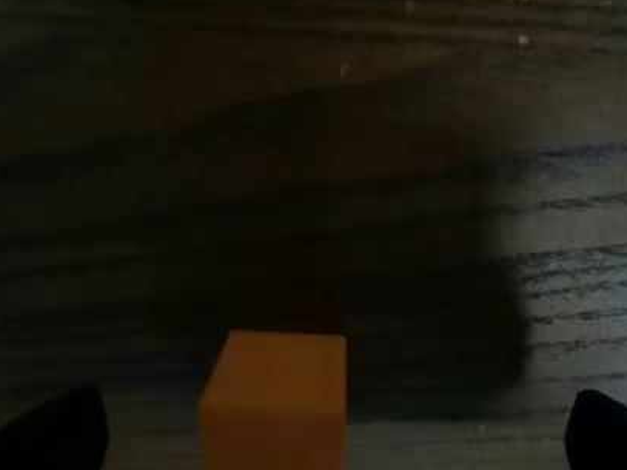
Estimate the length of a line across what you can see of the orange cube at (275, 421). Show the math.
True size: about 2.5 cm
Opposite edges: (201, 421), (345, 421)
Apparent size = 345 - 201 = 144 px
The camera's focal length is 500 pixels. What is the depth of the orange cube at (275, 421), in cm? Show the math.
Distance from the camera = focal length * true size / apparent size = 500 * 2.5 / 144 = 8.7 cm
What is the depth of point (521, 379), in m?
0.111
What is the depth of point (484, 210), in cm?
10.0
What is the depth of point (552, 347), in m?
0.109
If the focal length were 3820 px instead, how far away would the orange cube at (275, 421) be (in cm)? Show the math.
Distance from the camera = focal length * true size / apparent size = 3820 * 2.5 / 144 = 66.3 cm
